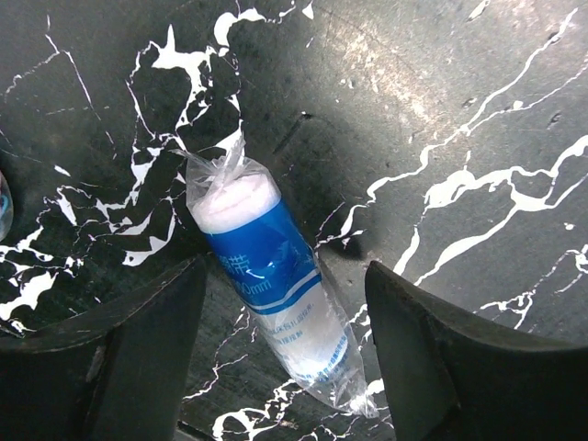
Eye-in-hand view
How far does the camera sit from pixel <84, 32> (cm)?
Maybe 11.9 cm.

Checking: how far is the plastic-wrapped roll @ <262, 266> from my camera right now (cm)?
Roughly 11.6 cm from the viewpoint.

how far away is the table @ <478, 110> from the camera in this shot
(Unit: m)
I'd estimate 0.131 m.

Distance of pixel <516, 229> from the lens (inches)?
Depth: 6.0 in.

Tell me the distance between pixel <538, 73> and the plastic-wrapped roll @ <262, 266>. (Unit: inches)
Estimated: 4.7 in.

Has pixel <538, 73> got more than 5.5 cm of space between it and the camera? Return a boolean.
true

